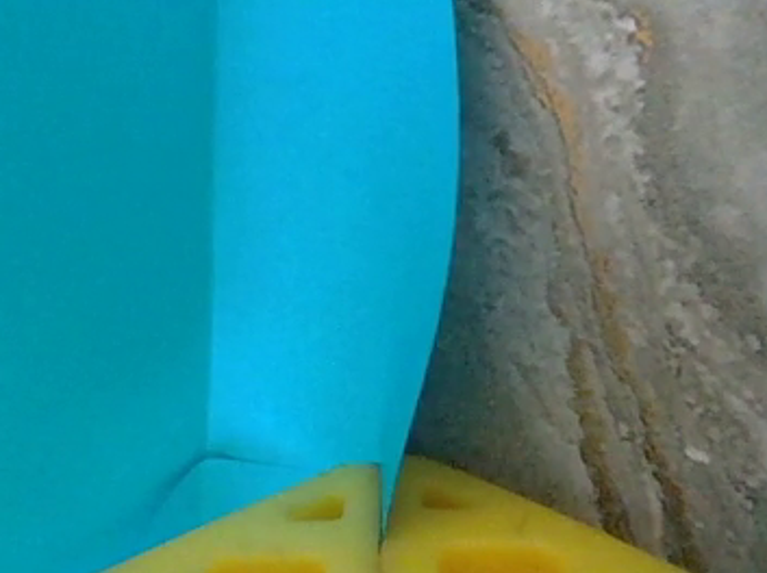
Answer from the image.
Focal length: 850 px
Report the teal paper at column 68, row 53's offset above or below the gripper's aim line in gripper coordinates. up by 4.9 centimetres
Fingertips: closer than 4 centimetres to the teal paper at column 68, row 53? no
